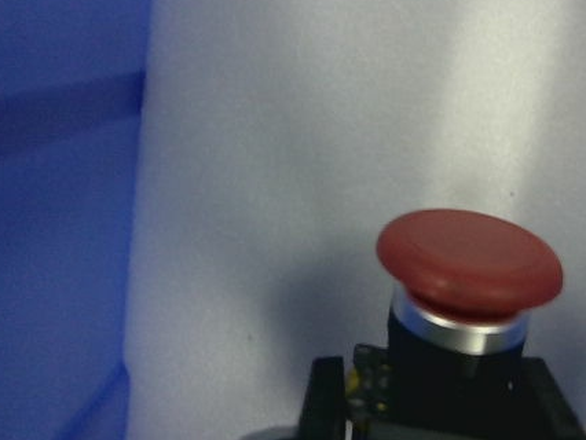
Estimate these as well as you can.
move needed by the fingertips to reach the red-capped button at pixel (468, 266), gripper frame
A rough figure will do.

1 cm right, 4 cm up and 2 cm back in the gripper frame.

